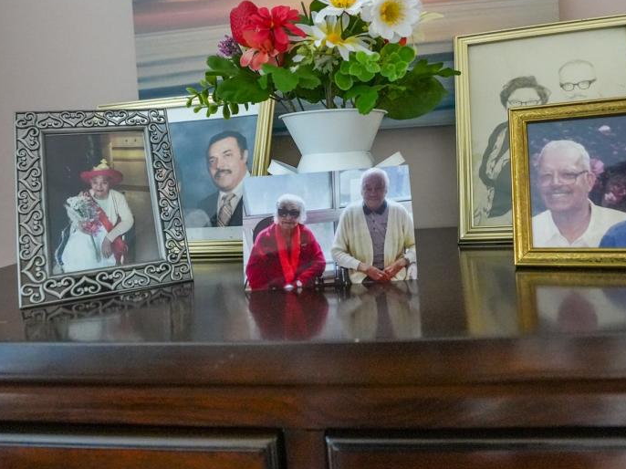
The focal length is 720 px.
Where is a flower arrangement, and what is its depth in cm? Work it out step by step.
Position in the image: (328, 49)
Opposite edges: (189, 89), (436, 15)
Size in pixels = sqrt((436 - 189)^2 + (89 - 15)^2) = 258 px
Physical size: about 23.7 cm
Distance = focal length * physical size / size in pixels = 720 * 23.7 / 258 = 66.1 cm
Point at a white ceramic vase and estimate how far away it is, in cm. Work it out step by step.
Position in the image: (333, 137)
Opposite edges: (292, 139), (374, 137)
Size in pixels = sqrt((374 - 292)^2 + (139 - 137)^2) = 82 px
Physical size: about 7.6 cm
Distance = focal length * physical size / size in pixels = 720 * 7.6 / 82 = 66.7 cm
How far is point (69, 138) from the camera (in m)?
0.63
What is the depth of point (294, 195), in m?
0.61
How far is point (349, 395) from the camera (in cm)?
47.7
